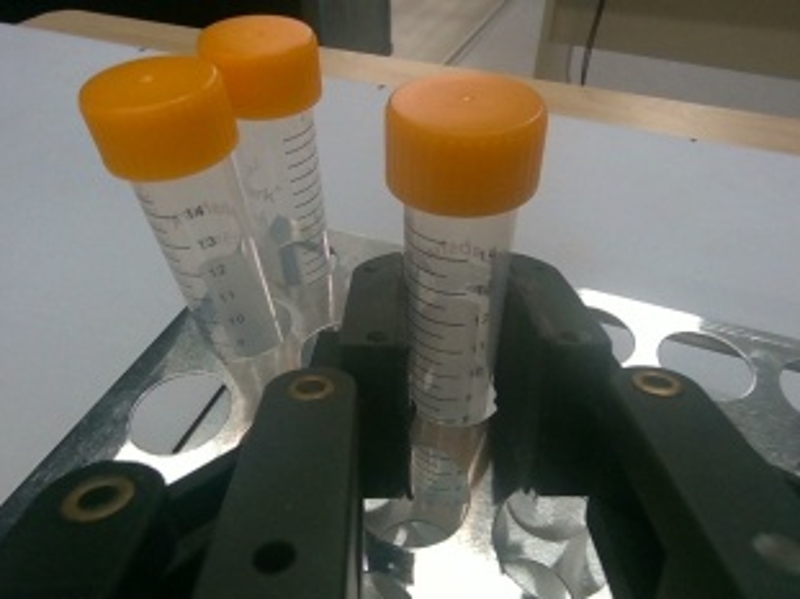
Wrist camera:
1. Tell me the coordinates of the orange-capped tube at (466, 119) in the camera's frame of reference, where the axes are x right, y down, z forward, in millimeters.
(6, -21, 62)
